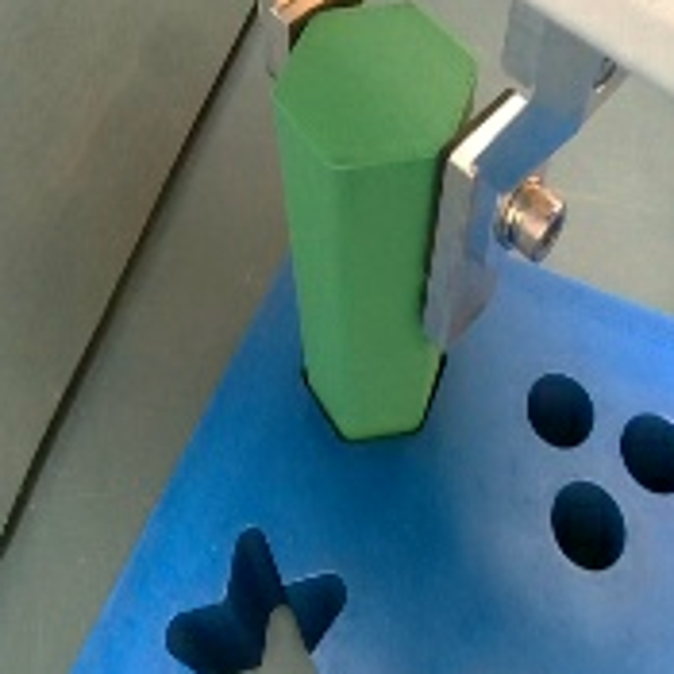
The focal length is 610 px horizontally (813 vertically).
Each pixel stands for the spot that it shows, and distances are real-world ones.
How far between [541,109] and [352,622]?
0.10m

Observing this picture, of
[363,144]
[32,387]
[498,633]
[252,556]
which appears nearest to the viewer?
[363,144]

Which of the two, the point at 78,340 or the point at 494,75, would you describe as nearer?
the point at 78,340

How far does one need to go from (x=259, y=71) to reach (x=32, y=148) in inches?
5.20

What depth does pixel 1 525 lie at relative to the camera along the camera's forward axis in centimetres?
21.8

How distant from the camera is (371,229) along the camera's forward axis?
0.401 feet

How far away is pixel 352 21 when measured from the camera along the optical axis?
132mm

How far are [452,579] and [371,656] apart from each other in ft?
0.09

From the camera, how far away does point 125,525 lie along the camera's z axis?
221mm

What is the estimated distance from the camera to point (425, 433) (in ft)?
0.57

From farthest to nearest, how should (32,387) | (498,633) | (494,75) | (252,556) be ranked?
1. (494,75)
2. (32,387)
3. (252,556)
4. (498,633)

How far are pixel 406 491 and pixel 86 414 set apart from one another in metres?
0.14

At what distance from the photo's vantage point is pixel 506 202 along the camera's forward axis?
117mm

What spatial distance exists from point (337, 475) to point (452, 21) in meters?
0.25

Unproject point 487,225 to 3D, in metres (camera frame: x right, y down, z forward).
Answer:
(0.029, -0.016, 0.118)

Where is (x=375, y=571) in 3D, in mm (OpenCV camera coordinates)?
(10, 46, 156)

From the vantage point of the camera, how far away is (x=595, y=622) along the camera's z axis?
0.15 metres

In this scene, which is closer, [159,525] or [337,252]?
[337,252]

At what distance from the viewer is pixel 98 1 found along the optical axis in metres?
0.28

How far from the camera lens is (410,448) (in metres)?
0.17

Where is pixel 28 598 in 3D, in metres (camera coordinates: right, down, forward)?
(-0.109, 0.070, 0.211)

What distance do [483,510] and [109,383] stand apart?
0.16 m
